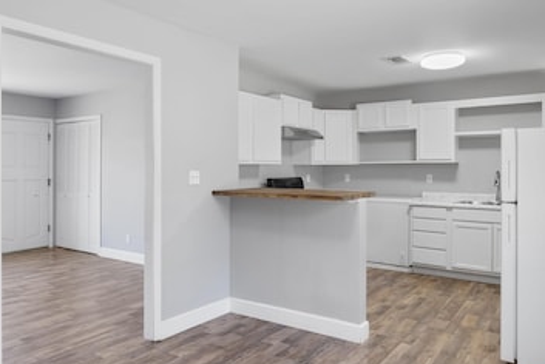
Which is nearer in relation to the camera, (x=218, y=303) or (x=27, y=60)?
(x=218, y=303)

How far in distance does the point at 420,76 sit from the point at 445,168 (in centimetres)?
129

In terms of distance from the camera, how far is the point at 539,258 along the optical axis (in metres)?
2.89

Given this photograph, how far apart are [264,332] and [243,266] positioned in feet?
2.11

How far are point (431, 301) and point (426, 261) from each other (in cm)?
113

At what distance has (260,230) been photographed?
3965mm

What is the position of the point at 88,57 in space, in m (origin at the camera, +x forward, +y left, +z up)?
(4.74, 1.91, 1.29)

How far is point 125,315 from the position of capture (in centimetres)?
407

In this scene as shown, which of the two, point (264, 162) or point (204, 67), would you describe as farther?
point (264, 162)

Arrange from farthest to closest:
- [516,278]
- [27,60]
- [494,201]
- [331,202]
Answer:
[494,201] → [27,60] → [331,202] → [516,278]

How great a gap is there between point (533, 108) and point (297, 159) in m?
2.96

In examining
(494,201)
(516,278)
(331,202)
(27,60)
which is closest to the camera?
(516,278)

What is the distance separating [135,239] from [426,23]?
4626 millimetres

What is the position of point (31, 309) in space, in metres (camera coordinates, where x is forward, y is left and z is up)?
(4.21, 2.19, -1.16)

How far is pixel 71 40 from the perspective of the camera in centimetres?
286

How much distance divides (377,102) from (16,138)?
17.6ft

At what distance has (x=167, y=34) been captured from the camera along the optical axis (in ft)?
11.6

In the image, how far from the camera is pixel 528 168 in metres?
2.90

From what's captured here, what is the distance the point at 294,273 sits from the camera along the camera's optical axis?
3771 millimetres

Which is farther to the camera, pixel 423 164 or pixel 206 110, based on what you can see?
pixel 423 164

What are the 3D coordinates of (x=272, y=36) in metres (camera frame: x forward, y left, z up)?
(3.99, 0.00, 1.26)

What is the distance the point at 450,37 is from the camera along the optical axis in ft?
13.4

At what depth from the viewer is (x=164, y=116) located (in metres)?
3.51
